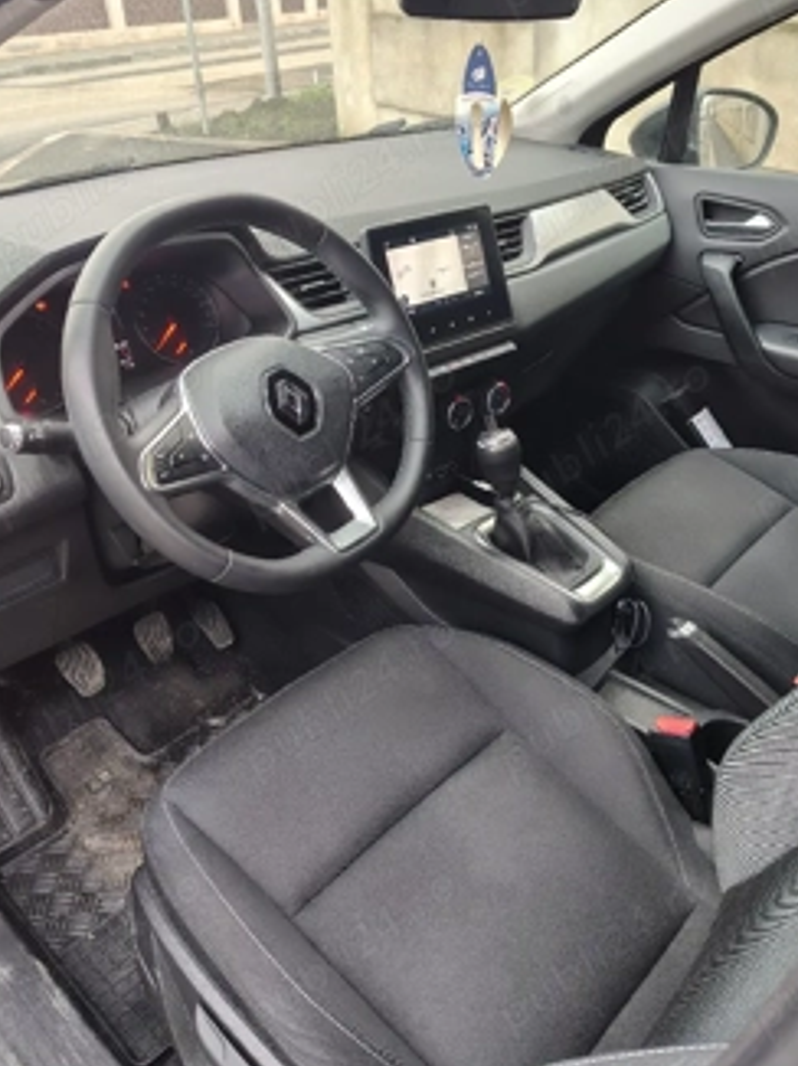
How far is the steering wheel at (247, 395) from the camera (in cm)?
83.0
